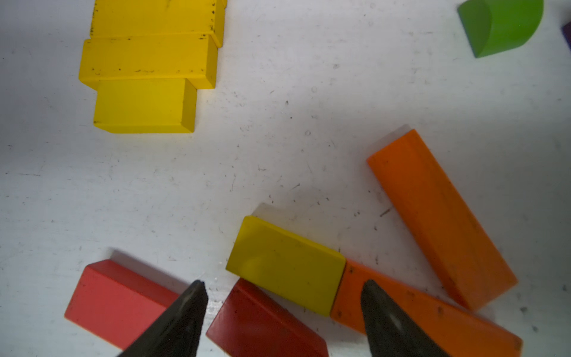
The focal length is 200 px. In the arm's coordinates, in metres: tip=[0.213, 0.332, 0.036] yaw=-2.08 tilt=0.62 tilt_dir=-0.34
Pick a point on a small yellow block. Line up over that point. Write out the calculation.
Small yellow block: at (284, 265)
Going straight down, the gripper lands at: (287, 280)
Offset right in the picture ≈ -0.002 m
Offset up in the picture ≈ 0.008 m
Picture right, in the arm's axes = (cos(yaw), sin(yaw)) = (cos(-2.08), sin(-2.08)) = (-0.487, -0.873)
Picture up, in the arm's axes = (-sin(yaw), cos(yaw)) = (0.873, -0.487)
Move = offset right * picture right + offset up * picture up = -0.002 * (-0.487, -0.873) + 0.008 * (0.873, -0.487) = (0.008, -0.002) m
Target = tip + move = (0.213, 0.332) + (0.008, -0.002) = (0.221, 0.330) m
Length of the move = sqrt(0.008^2 + (-0.002)^2) = 0.008 m
Lined up to begin with (within 0.02 m)? 0.008 < 0.02, so yes
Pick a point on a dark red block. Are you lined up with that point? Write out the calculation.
Dark red block: at (262, 321)
Going straight down, the gripper lands at: (287, 280)
Offset right in the picture ≈ -0.013 m
Offset up in the picture ≈ -0.019 m
Picture right, in the arm's axes = (cos(yaw), sin(yaw)) = (cos(-2.08), sin(-2.08)) = (-0.487, -0.873)
Picture up, in the arm's axes = (-sin(yaw), cos(yaw)) = (0.873, -0.487)
Move = offset right * picture right + offset up * picture up = -0.013 * (-0.487, -0.873) + (-0.019) * (0.873, -0.487) = (-0.010, 0.021) m
Target = tip + move = (0.213, 0.332) + (-0.010, 0.021) = (0.203, 0.353) m
Length of the move = sqrt((-0.010)^2 + 0.021^2) = 0.023 m
Lined up (within 0.02 m)? 0.023 >= 0.02, so no
